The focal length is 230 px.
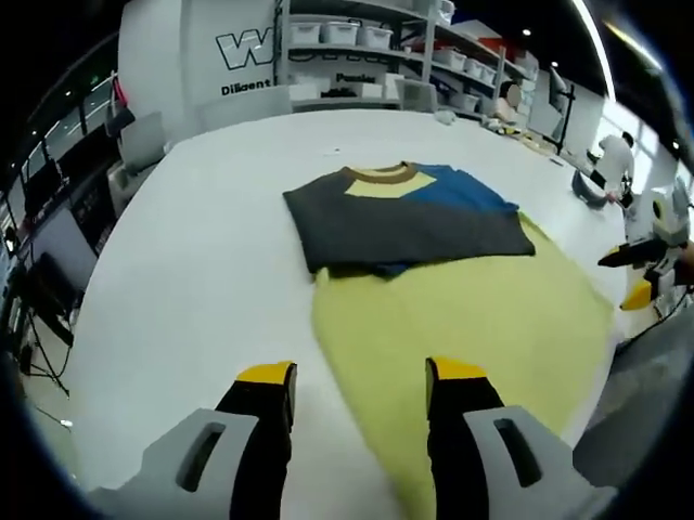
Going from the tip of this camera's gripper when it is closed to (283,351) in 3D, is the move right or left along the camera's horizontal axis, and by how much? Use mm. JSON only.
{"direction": "left", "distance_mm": 47}

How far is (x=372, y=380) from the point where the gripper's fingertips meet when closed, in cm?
3.8

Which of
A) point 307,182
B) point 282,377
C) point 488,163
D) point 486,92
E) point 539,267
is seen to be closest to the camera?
point 282,377

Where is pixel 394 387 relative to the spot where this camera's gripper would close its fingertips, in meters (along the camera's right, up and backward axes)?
(0.031, -0.035, -0.011)

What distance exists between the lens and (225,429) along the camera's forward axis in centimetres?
4.8

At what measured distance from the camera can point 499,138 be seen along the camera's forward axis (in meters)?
0.871

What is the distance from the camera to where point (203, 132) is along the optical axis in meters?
0.727

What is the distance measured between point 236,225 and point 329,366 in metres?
0.199

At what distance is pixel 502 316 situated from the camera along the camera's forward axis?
173 millimetres

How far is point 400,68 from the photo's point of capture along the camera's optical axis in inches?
84.70

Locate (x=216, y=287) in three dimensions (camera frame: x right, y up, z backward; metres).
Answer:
(-0.126, -0.026, -0.187)

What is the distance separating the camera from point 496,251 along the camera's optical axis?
0.760 feet

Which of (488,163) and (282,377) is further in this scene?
(488,163)

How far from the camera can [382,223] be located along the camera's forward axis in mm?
253

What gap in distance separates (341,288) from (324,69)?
2773 millimetres

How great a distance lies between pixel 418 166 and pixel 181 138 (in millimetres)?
2288

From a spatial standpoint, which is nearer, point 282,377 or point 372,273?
point 282,377

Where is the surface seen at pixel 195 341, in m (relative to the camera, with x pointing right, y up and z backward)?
(-0.127, -0.067, -0.146)

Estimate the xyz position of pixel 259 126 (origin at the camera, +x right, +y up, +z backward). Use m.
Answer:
(-0.328, 0.474, -0.670)

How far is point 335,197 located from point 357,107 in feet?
8.587

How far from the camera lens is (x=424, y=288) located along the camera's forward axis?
0.637ft

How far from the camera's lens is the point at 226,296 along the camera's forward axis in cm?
18.1

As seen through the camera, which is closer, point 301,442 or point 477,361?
point 301,442

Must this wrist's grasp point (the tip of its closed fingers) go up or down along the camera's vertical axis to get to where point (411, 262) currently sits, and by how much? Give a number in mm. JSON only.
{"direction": "up", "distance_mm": 48}

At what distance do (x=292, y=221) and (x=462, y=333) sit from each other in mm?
212

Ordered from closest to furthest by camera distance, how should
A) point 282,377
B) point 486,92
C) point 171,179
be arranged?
1. point 282,377
2. point 171,179
3. point 486,92

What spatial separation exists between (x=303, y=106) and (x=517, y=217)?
7.994 ft
